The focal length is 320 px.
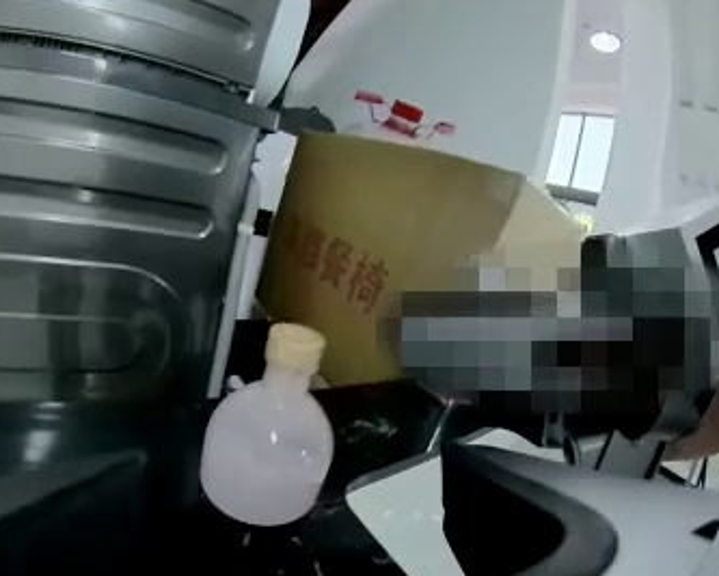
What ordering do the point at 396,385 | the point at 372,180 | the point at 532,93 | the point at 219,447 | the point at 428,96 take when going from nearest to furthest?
1. the point at 219,447
2. the point at 396,385
3. the point at 372,180
4. the point at 532,93
5. the point at 428,96

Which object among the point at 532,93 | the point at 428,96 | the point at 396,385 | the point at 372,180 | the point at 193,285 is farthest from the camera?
the point at 428,96

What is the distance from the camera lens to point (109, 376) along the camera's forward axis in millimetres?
394

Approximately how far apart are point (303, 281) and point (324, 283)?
78mm

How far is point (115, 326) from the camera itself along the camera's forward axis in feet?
1.25

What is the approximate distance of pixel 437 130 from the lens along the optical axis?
1.863 feet

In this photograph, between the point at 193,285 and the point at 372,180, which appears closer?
the point at 193,285

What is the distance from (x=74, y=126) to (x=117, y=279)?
20.7 centimetres

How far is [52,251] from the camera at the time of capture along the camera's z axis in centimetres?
29.9

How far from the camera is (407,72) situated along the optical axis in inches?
48.99

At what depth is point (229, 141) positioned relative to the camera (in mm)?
407

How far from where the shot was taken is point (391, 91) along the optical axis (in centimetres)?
130.3

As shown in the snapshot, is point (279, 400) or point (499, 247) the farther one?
point (499, 247)

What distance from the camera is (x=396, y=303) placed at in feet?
1.65

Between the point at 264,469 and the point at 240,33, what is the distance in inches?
19.73

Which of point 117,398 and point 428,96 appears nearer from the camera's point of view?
point 117,398

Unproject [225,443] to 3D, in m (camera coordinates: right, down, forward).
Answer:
(-0.067, 0.081, 0.148)

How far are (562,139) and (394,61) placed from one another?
6100 mm

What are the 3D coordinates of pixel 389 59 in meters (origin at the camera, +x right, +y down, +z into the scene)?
(0.165, -1.026, 1.312)

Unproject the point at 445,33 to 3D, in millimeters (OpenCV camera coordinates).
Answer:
(368, -985, 1095)

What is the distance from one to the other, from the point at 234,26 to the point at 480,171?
38.4 centimetres

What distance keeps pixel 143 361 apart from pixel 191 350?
0.254ft

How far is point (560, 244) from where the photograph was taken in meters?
0.53
